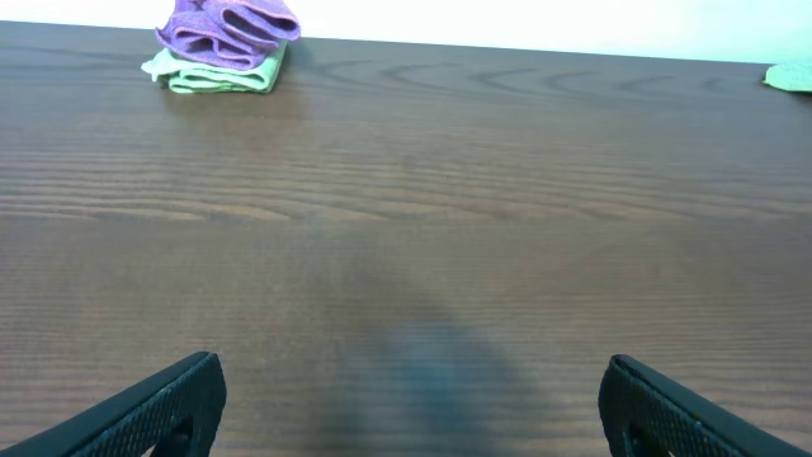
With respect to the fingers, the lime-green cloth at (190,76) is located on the left.
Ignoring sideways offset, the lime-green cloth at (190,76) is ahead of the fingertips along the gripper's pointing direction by 37.0 cm.
